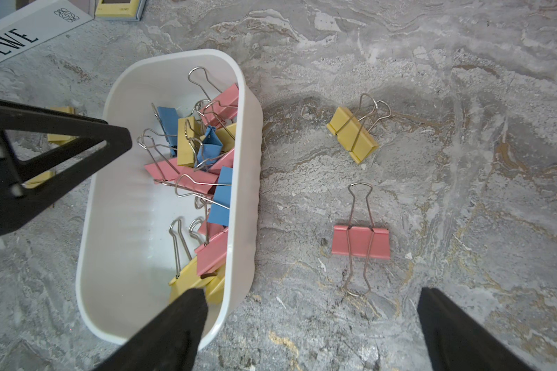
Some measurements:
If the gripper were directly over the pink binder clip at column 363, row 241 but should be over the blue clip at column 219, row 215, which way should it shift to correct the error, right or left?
Left
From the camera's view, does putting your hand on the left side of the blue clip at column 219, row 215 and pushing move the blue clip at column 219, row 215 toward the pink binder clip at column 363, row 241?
Yes
